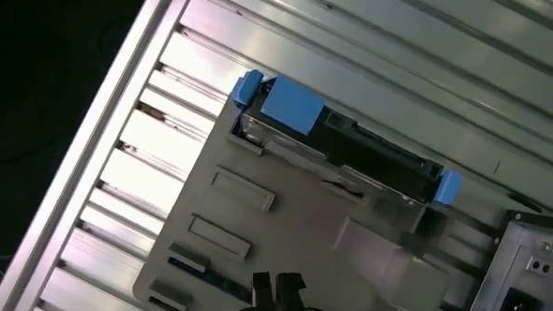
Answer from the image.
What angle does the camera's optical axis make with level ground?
About 86 deg.

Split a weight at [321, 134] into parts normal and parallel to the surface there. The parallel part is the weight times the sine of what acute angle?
About 2 deg.

